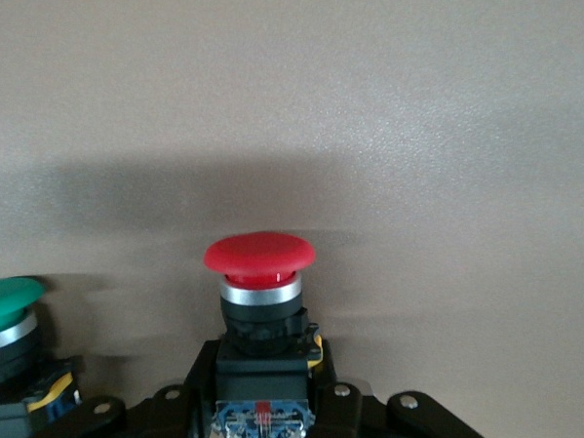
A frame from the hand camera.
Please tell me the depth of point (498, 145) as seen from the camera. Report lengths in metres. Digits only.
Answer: 0.150
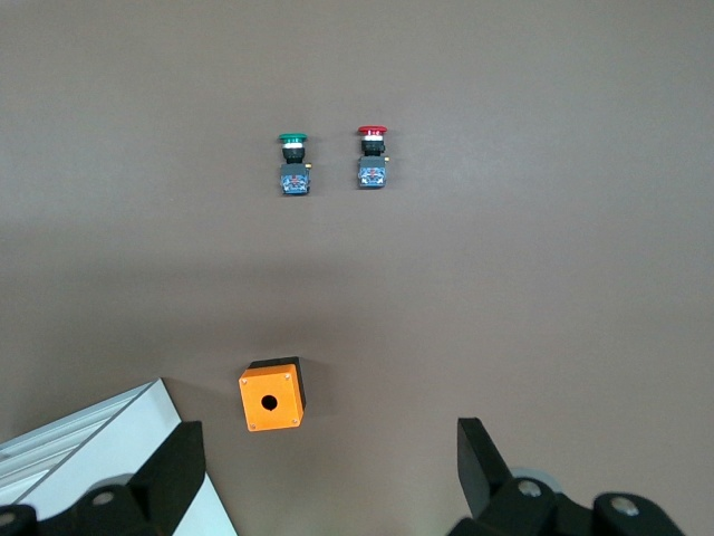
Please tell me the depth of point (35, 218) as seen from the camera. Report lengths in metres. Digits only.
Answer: 0.613
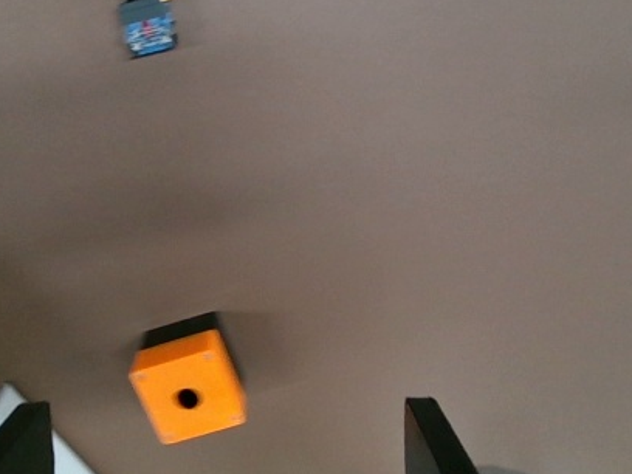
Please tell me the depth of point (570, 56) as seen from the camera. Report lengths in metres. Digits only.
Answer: 0.484
